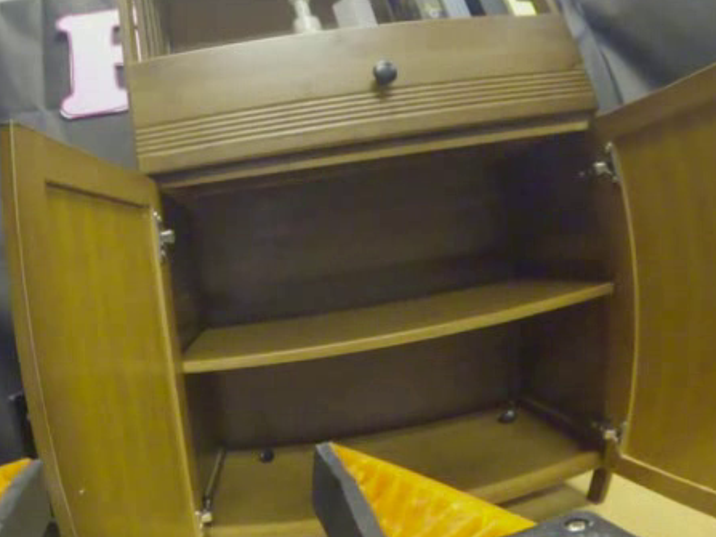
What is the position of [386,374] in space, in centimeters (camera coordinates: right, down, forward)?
(6.6, 23.2, 99.5)

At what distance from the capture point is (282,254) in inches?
35.28

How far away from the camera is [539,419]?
95.1cm

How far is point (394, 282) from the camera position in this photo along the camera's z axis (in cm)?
96.3

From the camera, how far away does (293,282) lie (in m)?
0.91

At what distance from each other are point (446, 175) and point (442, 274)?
0.691 feet

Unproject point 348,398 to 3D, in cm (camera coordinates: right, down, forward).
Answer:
(-0.5, 28.3, 97.4)

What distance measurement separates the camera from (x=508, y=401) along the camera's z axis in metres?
1.08

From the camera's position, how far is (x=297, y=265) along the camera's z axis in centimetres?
90.6

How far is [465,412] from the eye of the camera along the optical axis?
41.49 inches

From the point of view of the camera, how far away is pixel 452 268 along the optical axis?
0.99 meters

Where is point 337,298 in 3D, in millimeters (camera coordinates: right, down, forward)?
(-36, 62, 934)

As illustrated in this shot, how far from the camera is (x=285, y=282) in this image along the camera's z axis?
903 millimetres
